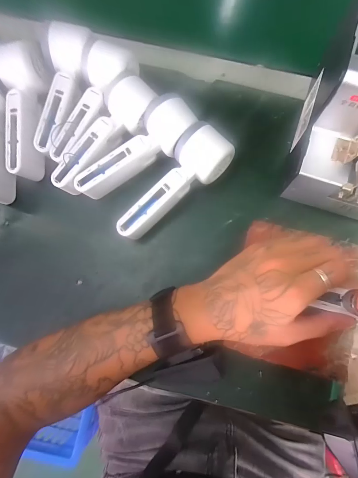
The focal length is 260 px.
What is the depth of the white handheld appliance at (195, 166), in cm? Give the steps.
Edges: (222, 135), (129, 239)
Actual size ≈ 17.0 cm
Size in the image = √((222 − 129)² + (239 − 135)²) = 140 px
Distance = focal length × actual size / size in the image = 260 × 17.0 / 140 = 31.6 cm
